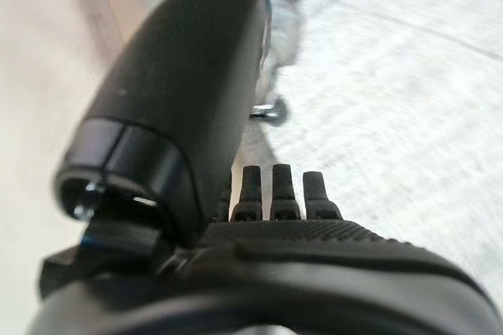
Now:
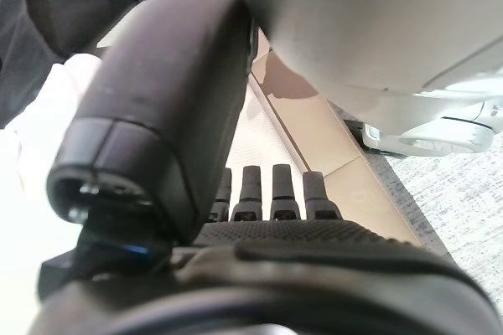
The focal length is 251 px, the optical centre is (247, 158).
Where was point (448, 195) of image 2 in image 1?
[315, 161]
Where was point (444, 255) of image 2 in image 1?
hidden
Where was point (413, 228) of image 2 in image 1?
hidden
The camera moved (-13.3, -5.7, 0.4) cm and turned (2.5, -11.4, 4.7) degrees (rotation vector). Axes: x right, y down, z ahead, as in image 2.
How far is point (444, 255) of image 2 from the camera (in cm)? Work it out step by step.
Match in image 1: hidden, so can't triangulate
Depth ~ 47.2 cm
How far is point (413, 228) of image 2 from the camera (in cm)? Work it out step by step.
Match in image 1: hidden, so can't triangulate
Depth ~ 48.9 cm
